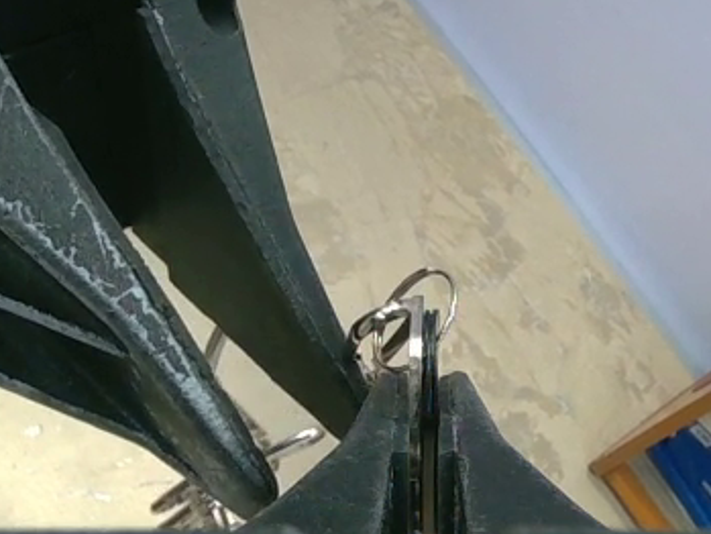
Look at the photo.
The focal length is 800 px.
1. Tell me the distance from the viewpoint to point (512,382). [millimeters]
It's about 594 mm away.
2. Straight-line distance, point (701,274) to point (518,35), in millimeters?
That's roughly 280 mm.
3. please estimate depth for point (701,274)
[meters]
About 0.667 m from the camera.
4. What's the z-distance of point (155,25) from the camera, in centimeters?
13.5 cm or so.
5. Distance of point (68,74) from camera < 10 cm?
no
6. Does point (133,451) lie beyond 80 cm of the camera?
no
